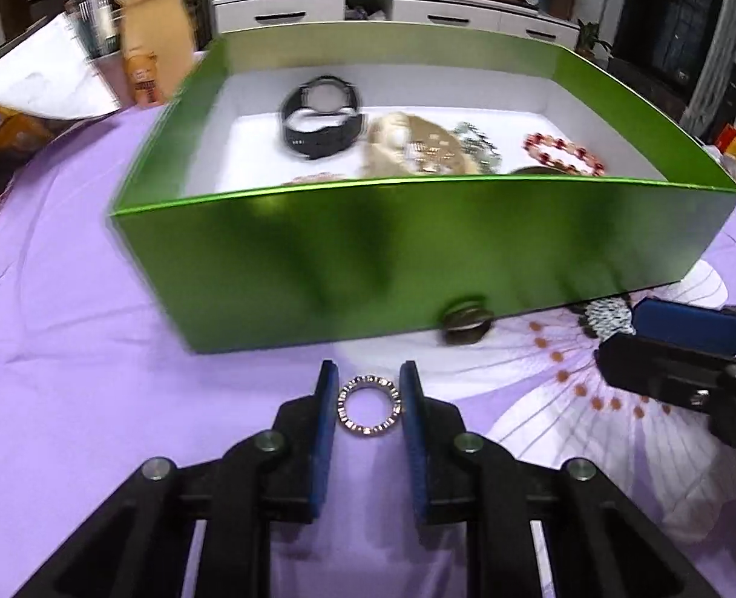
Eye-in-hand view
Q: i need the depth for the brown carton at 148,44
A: 22.5 cm
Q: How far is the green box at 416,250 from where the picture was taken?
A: 10.5 cm
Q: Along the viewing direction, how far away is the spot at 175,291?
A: 9.9 cm
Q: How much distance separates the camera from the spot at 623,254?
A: 13.3 cm
